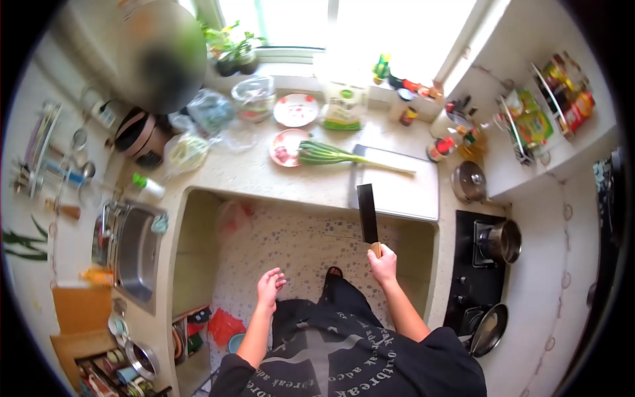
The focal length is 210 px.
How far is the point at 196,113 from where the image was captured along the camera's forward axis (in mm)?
827

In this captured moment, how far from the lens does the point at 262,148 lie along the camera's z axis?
882 mm

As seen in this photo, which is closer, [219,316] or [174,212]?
[174,212]

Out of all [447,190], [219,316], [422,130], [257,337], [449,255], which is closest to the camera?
[257,337]

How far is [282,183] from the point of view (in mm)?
842

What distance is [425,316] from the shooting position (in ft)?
2.25

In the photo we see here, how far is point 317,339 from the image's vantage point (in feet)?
1.15

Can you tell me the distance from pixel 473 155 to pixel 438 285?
0.70 meters

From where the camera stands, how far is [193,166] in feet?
2.75

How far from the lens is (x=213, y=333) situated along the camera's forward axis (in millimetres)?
1181

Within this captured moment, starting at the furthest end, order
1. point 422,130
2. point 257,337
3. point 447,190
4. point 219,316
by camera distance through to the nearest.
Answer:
point 219,316 > point 422,130 > point 447,190 > point 257,337

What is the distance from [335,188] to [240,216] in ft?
2.90

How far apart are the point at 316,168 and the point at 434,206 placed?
55.7 centimetres

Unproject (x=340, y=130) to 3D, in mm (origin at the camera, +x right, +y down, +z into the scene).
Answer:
(128, -281, 866)

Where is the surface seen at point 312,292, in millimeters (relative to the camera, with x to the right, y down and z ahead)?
(4, 725, 1394)

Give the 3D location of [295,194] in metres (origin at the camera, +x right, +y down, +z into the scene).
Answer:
(-0.066, 0.002, 0.828)

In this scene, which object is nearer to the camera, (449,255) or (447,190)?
(449,255)

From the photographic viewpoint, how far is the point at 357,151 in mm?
907

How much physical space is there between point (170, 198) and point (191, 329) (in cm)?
93.5

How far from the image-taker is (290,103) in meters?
0.94

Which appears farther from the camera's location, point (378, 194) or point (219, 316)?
point (219, 316)

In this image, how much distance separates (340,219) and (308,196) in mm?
813

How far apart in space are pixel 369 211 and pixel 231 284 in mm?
1366
